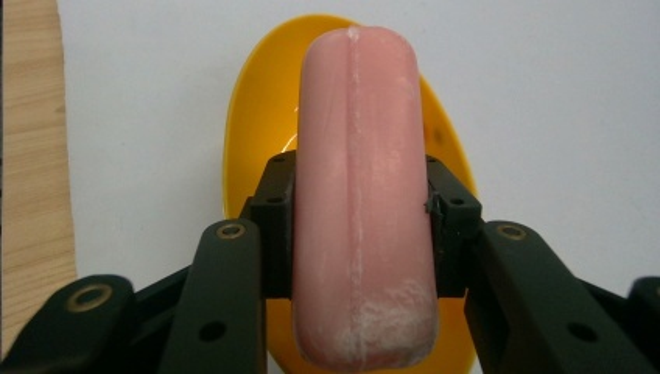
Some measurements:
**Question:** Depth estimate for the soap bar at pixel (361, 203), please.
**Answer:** Approximately 2.5 in.

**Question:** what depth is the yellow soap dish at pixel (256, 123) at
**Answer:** Looks like 4.5 in.

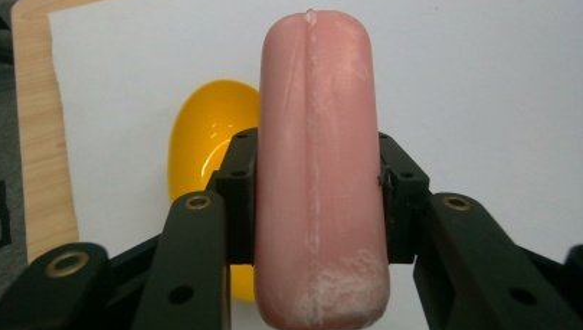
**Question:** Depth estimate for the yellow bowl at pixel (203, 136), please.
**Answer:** Approximately 7.6 in.

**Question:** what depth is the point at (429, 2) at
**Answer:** Looks like 12.5 in.

